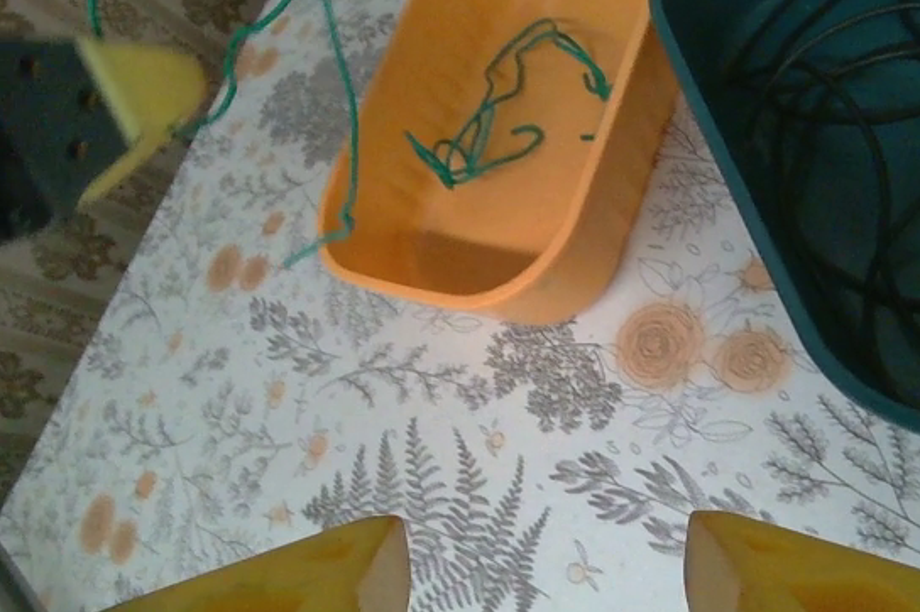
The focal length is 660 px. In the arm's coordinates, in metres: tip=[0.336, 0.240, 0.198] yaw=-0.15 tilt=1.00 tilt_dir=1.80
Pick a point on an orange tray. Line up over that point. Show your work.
Orange tray: at (521, 245)
Spot straight below the gripper: (799, 589)
Offset right in the picture ≈ -0.109 m
Offset up in the picture ≈ 0.171 m
Picture right, in the arm's axes = (cos(yaw), sin(yaw)) = (cos(-0.15), sin(-0.15)) = (0.989, -0.149)
Picture up, in the arm's axes = (-sin(yaw), cos(yaw)) = (0.149, 0.989)
Move = offset right × picture right + offset up × picture up = -0.109 × (0.989, -0.149) + 0.171 × (0.149, 0.989) = (-0.082, 0.185) m
Goal = tip + move = (0.336, 0.240) + (-0.082, 0.185) = (0.254, 0.425) m
Distance to move = √((-0.082)² + 0.185²) = 0.202 m
Lined up before the move (within 0.02 m)? 0.202 ≥ 0.02, so no
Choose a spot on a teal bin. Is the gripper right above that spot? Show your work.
Teal bin: at (851, 81)
Spot straight below the gripper: (799, 589)
Offset right in the picture ≈ 0.061 m
Offset up in the picture ≈ 0.198 m
Picture right, in the arm's axes = (cos(yaw), sin(yaw)) = (cos(-0.15), sin(-0.15)) = (0.989, -0.149)
Picture up, in the arm's axes = (-sin(yaw), cos(yaw)) = (0.149, 0.989)
Move = offset right × picture right + offset up × picture up = 0.061 × (0.989, -0.149) + 0.198 × (0.149, 0.989) = (0.090, 0.187) m
Goal = tip + move = (0.336, 0.240) + (0.090, 0.187) = (0.426, 0.427) m
Distance to move = √(0.090² + 0.187²) = 0.208 m
Lined up (within 0.02 m)? 0.208 ≥ 0.02, so no
